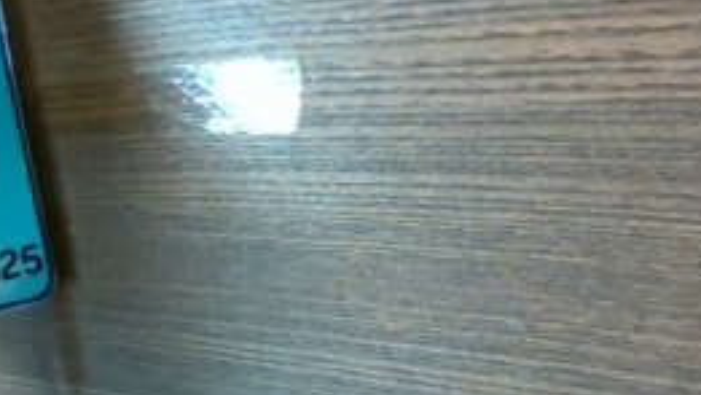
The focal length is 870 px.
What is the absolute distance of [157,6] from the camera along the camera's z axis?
0.223 metres

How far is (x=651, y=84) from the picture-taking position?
0.592ft

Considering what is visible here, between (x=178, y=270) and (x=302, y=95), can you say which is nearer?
(x=302, y=95)

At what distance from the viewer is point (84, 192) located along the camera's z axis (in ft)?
0.786

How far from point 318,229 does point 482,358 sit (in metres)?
0.047

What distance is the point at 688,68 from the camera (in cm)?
17.8

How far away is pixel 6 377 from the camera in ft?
0.854

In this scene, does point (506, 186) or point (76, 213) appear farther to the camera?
point (76, 213)

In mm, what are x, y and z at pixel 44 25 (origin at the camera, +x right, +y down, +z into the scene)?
(-87, -49, 239)

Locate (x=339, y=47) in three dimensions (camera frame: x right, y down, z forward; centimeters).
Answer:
(-0.3, -3.5, 20.4)

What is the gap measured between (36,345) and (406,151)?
13.2cm

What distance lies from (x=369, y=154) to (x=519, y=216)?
36 mm

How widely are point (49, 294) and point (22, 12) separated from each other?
8.3cm

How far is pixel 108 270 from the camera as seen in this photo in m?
0.239

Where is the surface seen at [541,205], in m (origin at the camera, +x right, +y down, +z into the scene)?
(0.039, 0.002, 0.191)

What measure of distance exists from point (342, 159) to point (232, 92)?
34 millimetres

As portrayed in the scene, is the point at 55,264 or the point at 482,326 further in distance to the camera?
the point at 55,264

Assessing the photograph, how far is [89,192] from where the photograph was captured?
23.9 cm

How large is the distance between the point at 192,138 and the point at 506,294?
0.087m

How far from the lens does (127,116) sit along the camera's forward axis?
230mm

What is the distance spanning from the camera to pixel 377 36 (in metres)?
0.201
